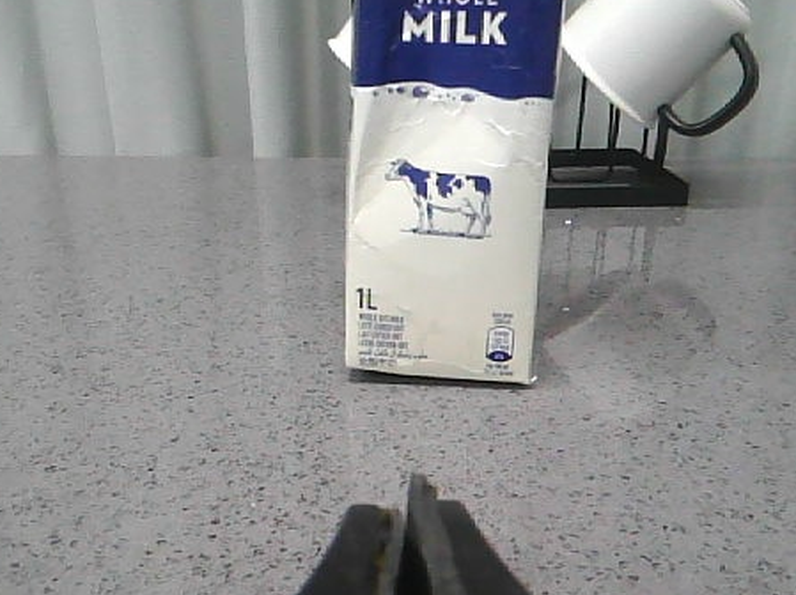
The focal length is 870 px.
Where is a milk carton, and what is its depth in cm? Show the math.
Position in the image: (456, 55)
Opposite edges: (350, 168), (545, 180)
Apparent span = √((545 - 350)² + (180 - 168)²) = 195 px
Physical span ≈ 7.0 cm
Depth = focal length × physical span / apparent span = 870 × 7.0 / 195 = 31.2 cm
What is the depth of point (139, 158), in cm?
76.0
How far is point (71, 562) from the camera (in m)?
0.25
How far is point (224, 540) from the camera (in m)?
0.26
